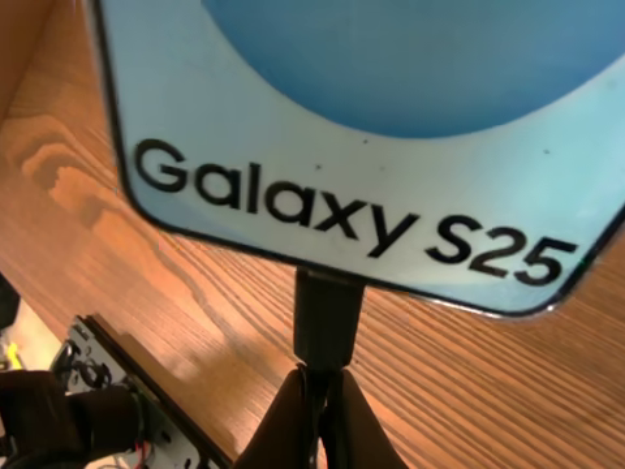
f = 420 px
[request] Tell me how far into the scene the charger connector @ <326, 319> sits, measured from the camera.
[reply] 8.2 centimeters.
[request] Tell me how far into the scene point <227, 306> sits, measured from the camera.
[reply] 42.2 centimeters.
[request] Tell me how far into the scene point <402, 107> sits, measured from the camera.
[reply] 5.0 centimeters.
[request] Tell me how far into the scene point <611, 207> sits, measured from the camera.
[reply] 5.2 centimeters.
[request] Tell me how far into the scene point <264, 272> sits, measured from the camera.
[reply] 40.6 centimeters.
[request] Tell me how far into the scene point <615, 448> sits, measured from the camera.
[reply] 25.8 centimeters.
